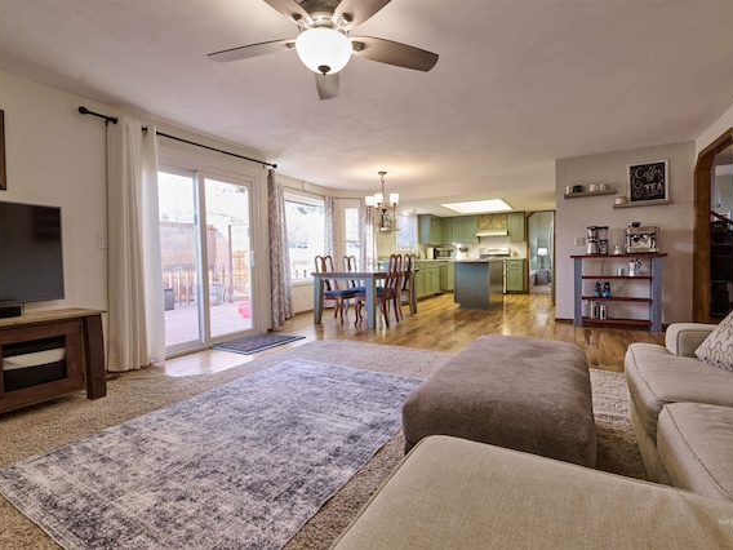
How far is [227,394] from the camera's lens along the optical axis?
101 inches

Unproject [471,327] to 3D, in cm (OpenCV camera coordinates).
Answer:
(147, 73, 499)

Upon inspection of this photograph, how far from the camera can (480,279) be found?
6.64 m

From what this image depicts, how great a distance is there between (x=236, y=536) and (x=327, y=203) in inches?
244

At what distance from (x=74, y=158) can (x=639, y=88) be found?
4766 millimetres

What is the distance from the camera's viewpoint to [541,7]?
198 centimetres

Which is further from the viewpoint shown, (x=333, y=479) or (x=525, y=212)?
(x=525, y=212)

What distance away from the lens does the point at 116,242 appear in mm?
3190

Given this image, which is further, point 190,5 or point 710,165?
point 710,165

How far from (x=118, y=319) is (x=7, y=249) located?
0.94m

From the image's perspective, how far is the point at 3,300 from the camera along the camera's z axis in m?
2.49

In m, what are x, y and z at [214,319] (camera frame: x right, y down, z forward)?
(-1.83, 0.54, 4.32)

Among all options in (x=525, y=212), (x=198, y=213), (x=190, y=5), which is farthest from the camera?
(x=525, y=212)

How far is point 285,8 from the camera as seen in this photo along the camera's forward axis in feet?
5.48

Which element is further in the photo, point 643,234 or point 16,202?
point 643,234

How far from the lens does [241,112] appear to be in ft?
11.2

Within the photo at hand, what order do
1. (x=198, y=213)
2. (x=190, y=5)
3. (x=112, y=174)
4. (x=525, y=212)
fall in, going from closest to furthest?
(x=190, y=5) < (x=112, y=174) < (x=198, y=213) < (x=525, y=212)

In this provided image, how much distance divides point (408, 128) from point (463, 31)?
165 centimetres

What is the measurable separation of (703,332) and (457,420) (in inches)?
58.6

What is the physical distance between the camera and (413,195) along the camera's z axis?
703 centimetres

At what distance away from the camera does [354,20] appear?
5.79 feet

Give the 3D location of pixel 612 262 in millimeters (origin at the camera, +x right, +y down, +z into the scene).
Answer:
(3452, -173, 5007)

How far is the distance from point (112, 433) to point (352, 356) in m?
1.96
